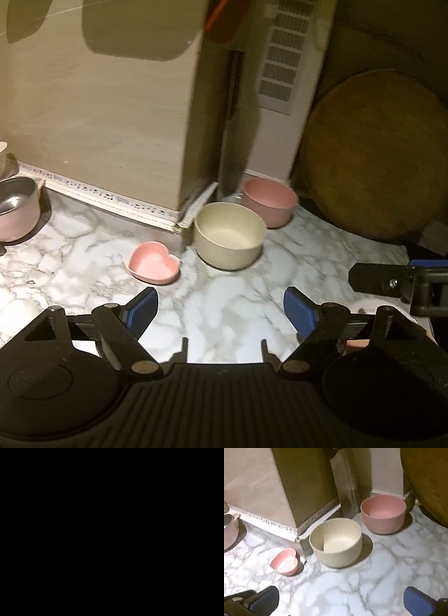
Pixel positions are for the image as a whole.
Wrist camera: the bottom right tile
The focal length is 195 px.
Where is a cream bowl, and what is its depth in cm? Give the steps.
Pixel: (336, 545)
Edges: (315, 554), (361, 531)
Size in the image = sqrt((361 - 315)**2 + (554 - 531)**2) = 51 px
Real size ~ 11.3 cm
Depth = focal length * real size / size in the image = 195 * 11.3 / 51 = 43.2 cm
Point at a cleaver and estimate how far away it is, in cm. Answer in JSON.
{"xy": [338, 462], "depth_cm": 44.0}
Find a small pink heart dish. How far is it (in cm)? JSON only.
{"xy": [285, 561], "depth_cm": 45.8}
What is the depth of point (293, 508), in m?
0.396
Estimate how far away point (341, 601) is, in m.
0.355
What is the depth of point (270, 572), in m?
0.440
